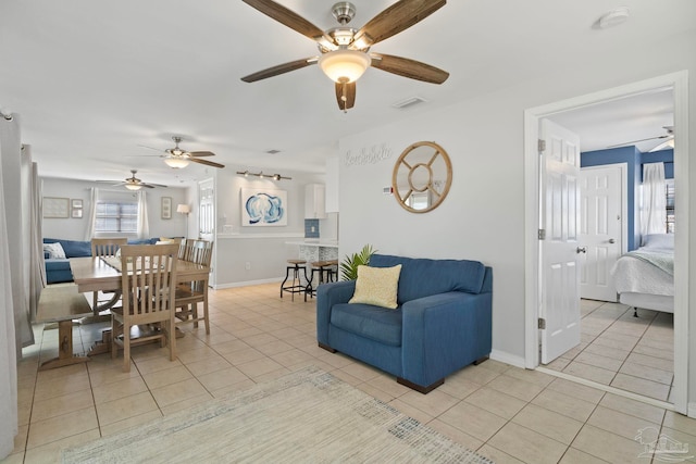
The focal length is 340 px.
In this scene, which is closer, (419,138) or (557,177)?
(557,177)

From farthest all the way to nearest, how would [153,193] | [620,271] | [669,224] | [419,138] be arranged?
[153,193] > [669,224] > [620,271] > [419,138]

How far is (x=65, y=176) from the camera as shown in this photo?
8.01 meters

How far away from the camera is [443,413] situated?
219cm

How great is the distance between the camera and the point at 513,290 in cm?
295

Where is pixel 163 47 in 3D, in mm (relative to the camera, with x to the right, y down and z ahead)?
(-1261, -1265, 2293)

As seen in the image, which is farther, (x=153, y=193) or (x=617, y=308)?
(x=153, y=193)

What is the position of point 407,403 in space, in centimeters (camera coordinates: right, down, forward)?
(41, 118, 231)

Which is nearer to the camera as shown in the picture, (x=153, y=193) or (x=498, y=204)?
(x=498, y=204)

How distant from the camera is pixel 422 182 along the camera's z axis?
12.1 ft

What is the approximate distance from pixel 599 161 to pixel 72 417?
7.04 meters

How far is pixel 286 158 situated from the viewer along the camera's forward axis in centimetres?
608

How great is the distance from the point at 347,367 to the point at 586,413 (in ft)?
5.64

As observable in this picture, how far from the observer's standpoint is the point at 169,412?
221 cm

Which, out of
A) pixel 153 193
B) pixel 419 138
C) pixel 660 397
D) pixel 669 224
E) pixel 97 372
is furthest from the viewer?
pixel 153 193

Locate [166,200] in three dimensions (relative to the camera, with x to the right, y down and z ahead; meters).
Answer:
(-5.27, -0.92, 9.75)

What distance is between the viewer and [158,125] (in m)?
4.06

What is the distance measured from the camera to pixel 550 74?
8.93 ft

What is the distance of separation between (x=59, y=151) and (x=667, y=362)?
828cm

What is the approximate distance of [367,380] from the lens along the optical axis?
266 centimetres

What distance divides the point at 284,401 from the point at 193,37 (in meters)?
2.51

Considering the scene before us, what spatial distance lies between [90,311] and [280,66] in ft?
8.86

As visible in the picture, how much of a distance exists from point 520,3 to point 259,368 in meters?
3.15
